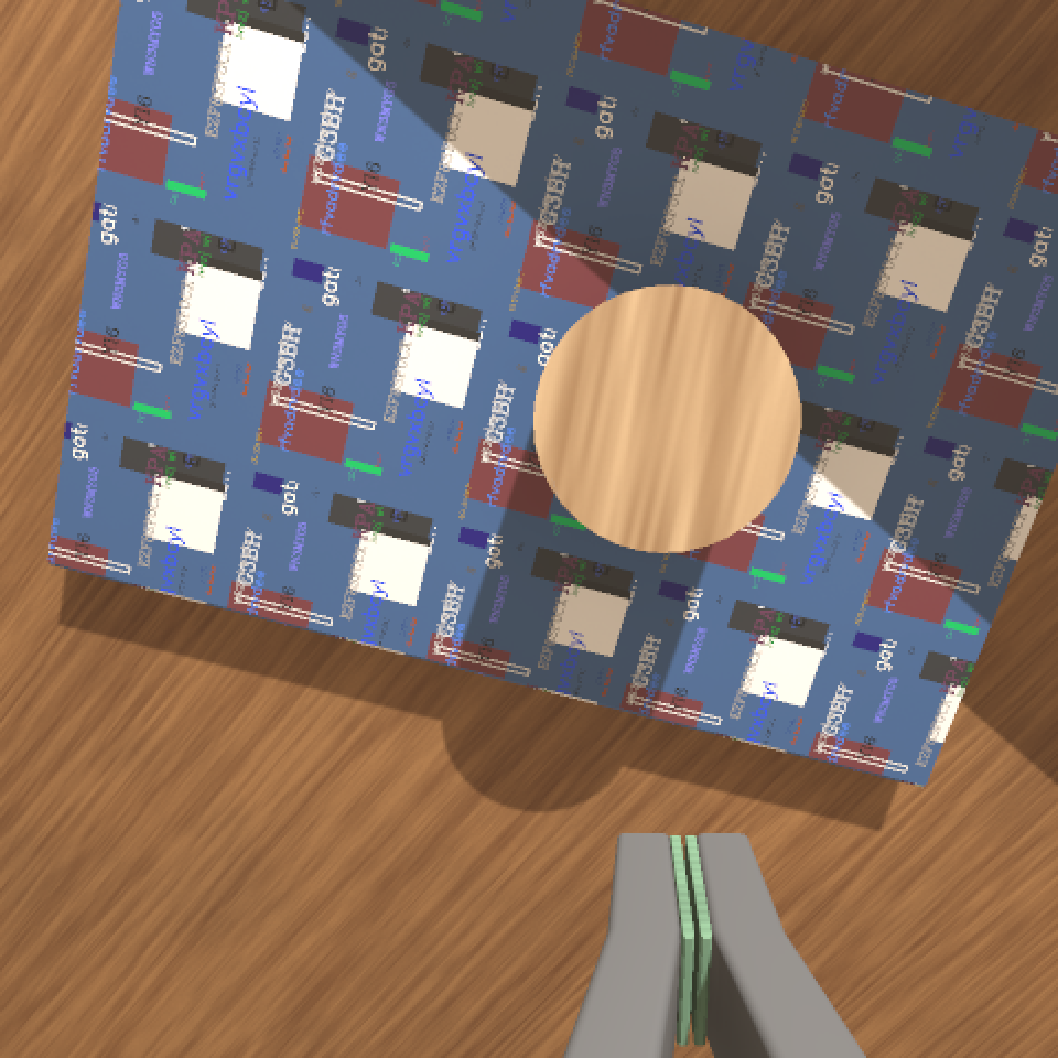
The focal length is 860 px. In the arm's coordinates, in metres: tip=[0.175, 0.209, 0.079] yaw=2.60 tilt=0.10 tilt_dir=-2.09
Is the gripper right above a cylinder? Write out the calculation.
Cylinder: at (666, 419)
Going straight down, the gripper lands at: (651, 691)
Error right in the picture ≈ -0.001 m
Error up in the picture ≈ 0.075 m
Picture right, in the arm's axes = (cos(yaw), sin(yaw)) = (cos(2.60), sin(2.60)) = (-0.857, 0.516)
Picture up, in the arm's axes = (-sin(yaw), cos(yaw)) = (-0.516, -0.857)
Move = error right × picture right + error up × picture up = -0.001 × (-0.857, 0.516) + 0.075 × (-0.516, -0.857) = (-0.038, -0.065) m
Goal = tip + move = (0.175, 0.209) + (-0.038, -0.065) = (0.137, 0.144) m
Length of the move = √((-0.038)² + (-0.065)²) = 0.075 m
Lined up (within 0.02 m)? 0.075 ≥ 0.02, so no
